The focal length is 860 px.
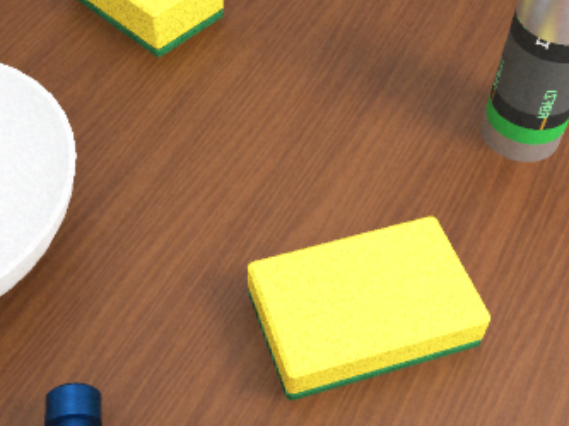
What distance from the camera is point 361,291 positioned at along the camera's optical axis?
16.03 inches

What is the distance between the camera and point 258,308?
0.414 metres

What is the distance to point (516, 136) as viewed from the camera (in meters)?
0.481

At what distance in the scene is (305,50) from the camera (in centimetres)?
54.8

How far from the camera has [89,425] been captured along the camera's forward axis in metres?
0.374

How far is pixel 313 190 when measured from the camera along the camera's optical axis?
477 millimetres

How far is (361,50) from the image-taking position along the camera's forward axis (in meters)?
0.550

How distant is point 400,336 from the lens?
15.47 inches

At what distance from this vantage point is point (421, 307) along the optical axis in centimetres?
40.3

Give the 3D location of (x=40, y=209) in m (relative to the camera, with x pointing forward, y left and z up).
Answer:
(0.443, 0.127, 0.002)
